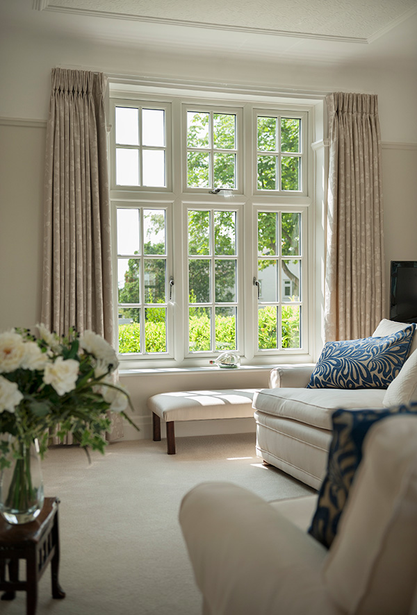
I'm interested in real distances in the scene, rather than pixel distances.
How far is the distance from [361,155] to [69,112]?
2.48m

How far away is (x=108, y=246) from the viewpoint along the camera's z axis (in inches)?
173

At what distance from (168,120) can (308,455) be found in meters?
3.10

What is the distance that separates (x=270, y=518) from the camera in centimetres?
134

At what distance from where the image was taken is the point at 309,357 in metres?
5.17

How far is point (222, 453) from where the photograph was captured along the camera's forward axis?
4.14 m

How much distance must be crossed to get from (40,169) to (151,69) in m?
1.23

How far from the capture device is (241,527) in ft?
4.21

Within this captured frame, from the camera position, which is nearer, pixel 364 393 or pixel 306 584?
pixel 306 584

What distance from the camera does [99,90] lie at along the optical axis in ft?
14.4

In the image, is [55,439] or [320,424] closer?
[320,424]

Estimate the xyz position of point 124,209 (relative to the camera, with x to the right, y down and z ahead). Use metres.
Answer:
(-0.72, -0.83, 4.78)

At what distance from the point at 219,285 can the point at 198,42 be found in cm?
199

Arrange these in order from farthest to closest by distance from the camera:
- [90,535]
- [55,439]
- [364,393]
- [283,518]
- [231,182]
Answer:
[231,182], [55,439], [364,393], [90,535], [283,518]

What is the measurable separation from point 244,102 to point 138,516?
365 centimetres

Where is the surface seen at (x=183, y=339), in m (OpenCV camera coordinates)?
(-0.22, 0.27, 4.88)

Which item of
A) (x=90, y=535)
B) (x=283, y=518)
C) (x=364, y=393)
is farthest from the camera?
(x=364, y=393)

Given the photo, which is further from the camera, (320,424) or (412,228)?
(412,228)

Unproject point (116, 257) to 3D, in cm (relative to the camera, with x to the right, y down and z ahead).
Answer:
(-77, -42, 473)

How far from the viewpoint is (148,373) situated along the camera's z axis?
4.57 m

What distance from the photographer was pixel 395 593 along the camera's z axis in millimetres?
1001

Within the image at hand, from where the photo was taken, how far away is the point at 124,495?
3240 mm

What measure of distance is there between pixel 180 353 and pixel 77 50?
8.46 feet
